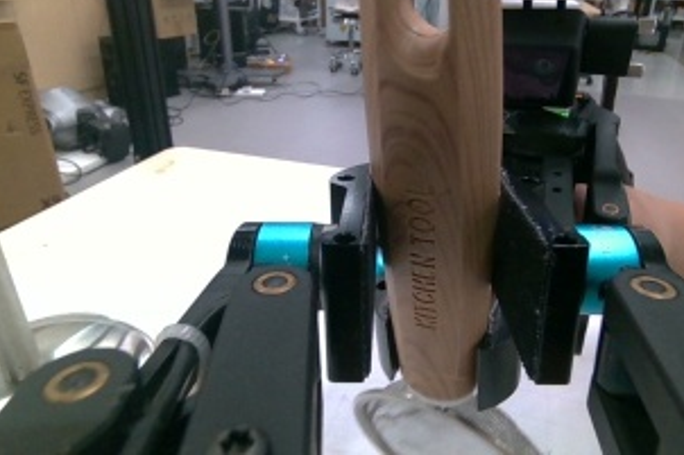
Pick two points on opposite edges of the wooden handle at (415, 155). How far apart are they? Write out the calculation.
Physical span ≈ 2.3 cm
Endpoints: (369, 158), (498, 151)
Span in pixels = √((498 - 369)² + (158 - 151)²) = 129 px
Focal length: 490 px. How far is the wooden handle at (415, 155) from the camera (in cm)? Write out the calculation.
Depth = focal length × physical span / span in pixels = 490 × 2.3 / 129 = 8.7 cm
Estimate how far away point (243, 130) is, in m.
2.680
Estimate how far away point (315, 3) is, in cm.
480.3
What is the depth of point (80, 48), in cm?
280.3
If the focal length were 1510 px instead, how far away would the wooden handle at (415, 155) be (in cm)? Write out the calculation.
Depth = focal length × physical span / span in pixels = 1510 × 2.3 / 129 = 26.9 cm
